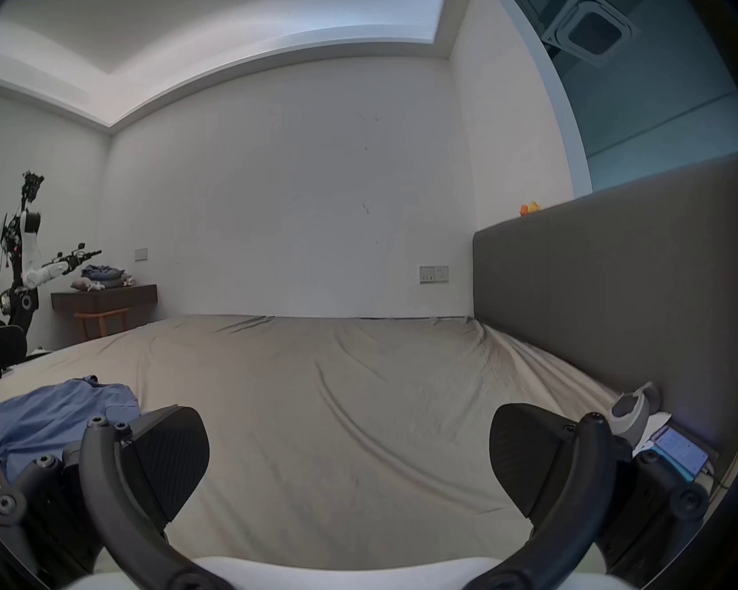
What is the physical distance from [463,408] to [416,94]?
1.80 metres

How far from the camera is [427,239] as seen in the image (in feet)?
4.72

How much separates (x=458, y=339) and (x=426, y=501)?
80.2 centimetres

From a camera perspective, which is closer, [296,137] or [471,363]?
[471,363]

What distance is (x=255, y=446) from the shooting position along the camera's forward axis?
14.41 inches

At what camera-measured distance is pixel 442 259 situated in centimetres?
145.0

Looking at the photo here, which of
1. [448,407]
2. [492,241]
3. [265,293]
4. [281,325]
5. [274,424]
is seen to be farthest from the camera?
[265,293]

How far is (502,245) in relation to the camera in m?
1.05

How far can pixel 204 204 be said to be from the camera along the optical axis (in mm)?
1411

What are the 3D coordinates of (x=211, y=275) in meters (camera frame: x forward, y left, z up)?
(1.466, 1.049, 0.125)

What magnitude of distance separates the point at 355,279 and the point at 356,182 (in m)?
0.58

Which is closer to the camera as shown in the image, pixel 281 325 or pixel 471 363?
pixel 471 363

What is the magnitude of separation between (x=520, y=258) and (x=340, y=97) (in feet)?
4.81

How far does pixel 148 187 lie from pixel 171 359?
1.66 metres

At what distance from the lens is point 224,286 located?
58.03 inches

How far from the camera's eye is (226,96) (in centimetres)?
131.4

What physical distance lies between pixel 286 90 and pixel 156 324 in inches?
70.63

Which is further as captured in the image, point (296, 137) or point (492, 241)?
point (296, 137)

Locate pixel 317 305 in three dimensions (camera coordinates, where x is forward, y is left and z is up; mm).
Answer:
(1484, 305, -63)

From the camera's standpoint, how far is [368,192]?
141.3 cm

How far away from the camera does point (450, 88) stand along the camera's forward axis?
4.330ft

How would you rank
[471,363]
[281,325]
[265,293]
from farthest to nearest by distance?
[265,293]
[281,325]
[471,363]

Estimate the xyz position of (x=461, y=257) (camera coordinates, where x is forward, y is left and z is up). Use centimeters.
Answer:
(144.7, -55.5, 22.1)
